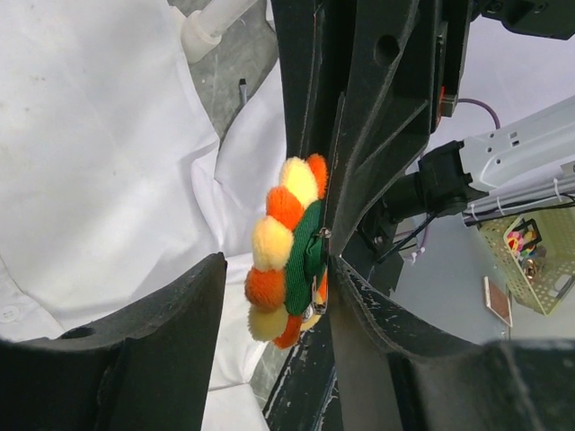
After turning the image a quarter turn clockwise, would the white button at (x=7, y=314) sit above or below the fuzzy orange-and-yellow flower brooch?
Above.
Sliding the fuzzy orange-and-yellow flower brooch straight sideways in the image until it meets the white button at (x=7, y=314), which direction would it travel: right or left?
Left.
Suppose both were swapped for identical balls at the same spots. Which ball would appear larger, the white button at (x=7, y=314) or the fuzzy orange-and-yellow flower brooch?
The fuzzy orange-and-yellow flower brooch.
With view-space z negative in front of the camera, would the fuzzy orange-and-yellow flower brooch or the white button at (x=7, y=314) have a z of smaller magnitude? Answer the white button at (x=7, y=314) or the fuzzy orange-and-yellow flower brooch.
The fuzzy orange-and-yellow flower brooch.
